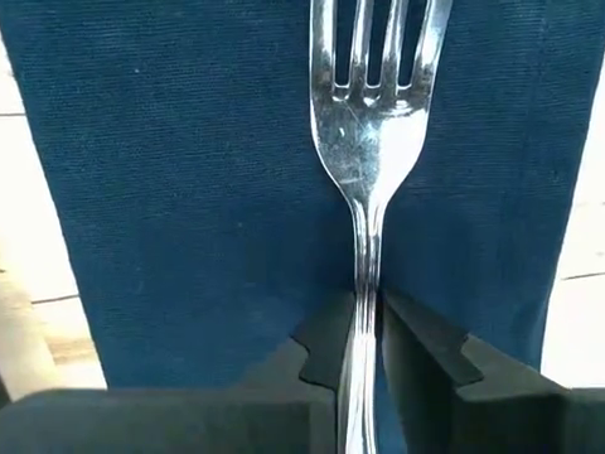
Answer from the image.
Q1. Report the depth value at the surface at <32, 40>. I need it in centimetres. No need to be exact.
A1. 9cm

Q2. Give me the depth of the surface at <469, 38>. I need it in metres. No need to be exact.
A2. 0.09m

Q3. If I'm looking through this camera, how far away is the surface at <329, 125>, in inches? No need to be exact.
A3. 4in

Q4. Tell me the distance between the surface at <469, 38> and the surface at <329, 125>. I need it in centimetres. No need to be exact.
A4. 4cm

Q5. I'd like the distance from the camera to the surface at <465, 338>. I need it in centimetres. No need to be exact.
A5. 7cm

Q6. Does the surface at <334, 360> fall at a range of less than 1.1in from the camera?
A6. no

